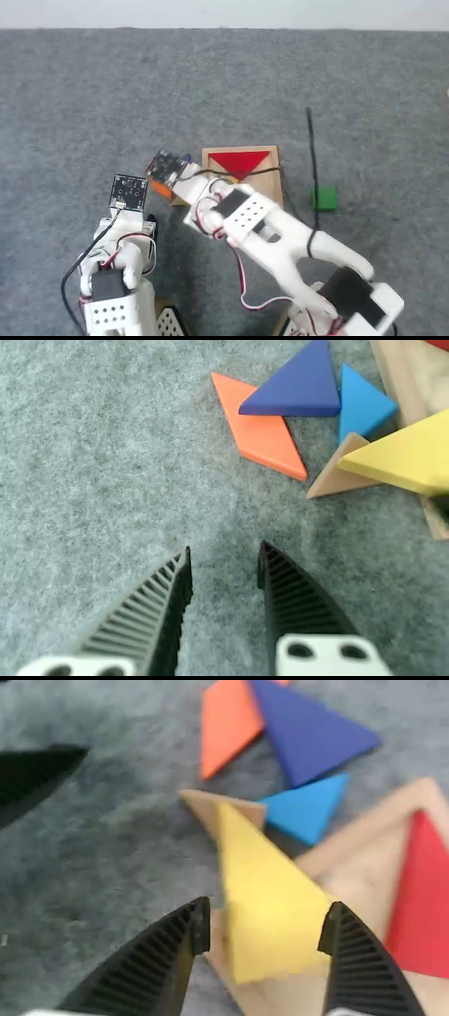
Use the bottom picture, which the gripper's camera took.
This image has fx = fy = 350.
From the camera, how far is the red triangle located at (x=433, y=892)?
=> 16.0 cm
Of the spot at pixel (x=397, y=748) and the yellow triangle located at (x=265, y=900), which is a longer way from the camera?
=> the spot at pixel (x=397, y=748)
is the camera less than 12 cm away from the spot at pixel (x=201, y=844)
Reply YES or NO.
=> NO
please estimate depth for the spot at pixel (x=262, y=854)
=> 14.2 cm
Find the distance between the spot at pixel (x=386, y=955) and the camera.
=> 9.4 cm
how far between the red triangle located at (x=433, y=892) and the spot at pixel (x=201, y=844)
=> 10.6 cm
